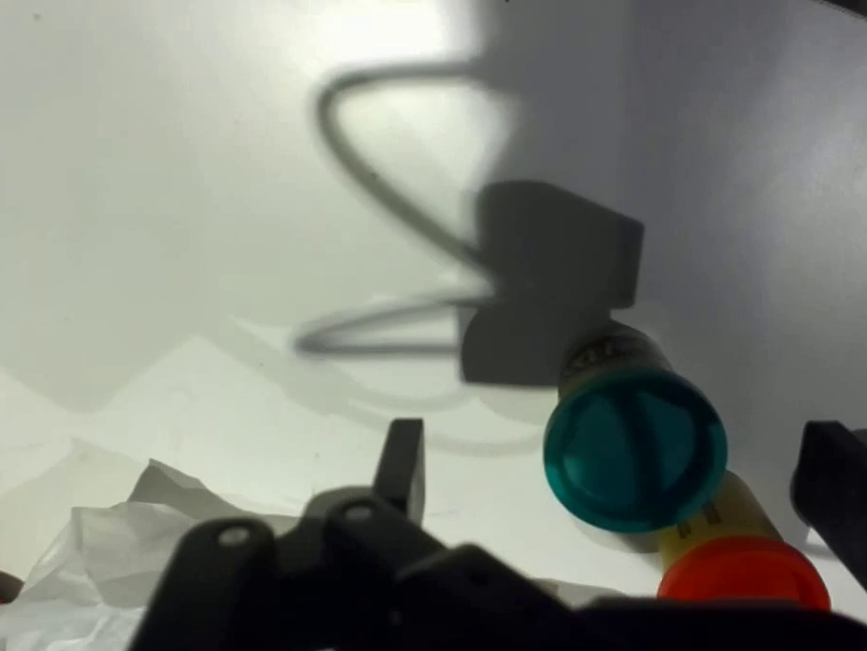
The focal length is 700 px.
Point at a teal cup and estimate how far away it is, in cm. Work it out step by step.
Pixel: (633, 449)
Opposite edges: (560, 501), (685, 381)
Span in pixels = √((685 − 560)² + (501 − 381)²) = 173 px
True span ≈ 5.1 cm
Distance = focal length × true span / span in pixels = 700 × 5.1 / 173 = 20.6 cm
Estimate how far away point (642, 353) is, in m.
0.223
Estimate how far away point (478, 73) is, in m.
0.208
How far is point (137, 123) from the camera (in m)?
0.220
